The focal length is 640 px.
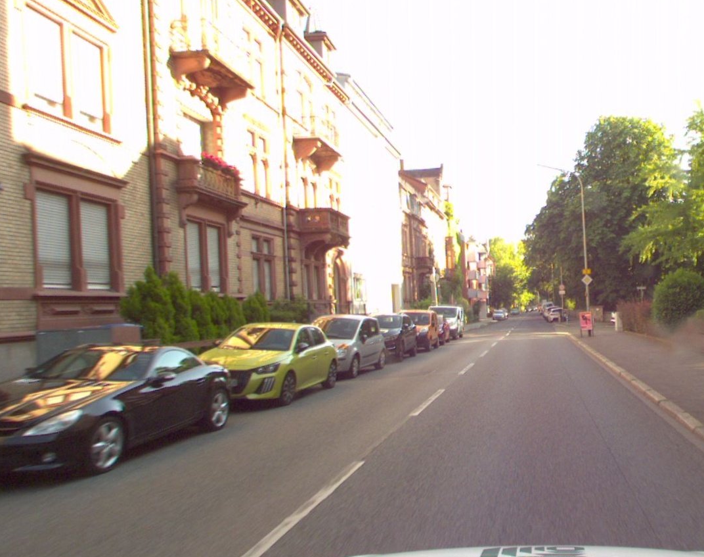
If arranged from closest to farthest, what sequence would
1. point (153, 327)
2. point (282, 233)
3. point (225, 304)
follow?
point (153, 327) < point (225, 304) < point (282, 233)

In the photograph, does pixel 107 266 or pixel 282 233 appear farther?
pixel 282 233

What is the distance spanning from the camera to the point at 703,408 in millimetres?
7924

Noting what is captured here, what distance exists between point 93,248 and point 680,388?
1373cm

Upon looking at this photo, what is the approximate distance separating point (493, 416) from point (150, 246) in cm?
1265

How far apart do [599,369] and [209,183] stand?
41.7 feet

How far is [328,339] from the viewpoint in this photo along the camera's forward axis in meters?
15.1

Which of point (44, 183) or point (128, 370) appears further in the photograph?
point (44, 183)

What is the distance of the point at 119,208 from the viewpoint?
702 inches

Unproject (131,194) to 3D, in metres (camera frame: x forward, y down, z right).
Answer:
(18.39, -2.06, -5.22)

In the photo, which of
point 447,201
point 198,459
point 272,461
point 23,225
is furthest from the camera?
point 447,201

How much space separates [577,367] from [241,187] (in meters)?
13.9

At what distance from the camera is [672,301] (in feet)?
67.1

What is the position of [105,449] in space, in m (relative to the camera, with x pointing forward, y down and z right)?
(7.83, 1.85, -2.52)

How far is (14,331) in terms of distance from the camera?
14.6 m

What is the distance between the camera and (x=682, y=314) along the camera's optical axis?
65.9 ft

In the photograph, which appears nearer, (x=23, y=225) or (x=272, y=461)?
(x=272, y=461)

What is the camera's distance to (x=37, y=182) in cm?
1538

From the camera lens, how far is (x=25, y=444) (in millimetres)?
7303

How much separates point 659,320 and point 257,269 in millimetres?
15107

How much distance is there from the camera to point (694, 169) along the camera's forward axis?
38.8m

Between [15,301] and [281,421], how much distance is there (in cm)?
709

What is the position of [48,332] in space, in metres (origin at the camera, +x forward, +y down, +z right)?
(13.61, 1.02, -5.26)
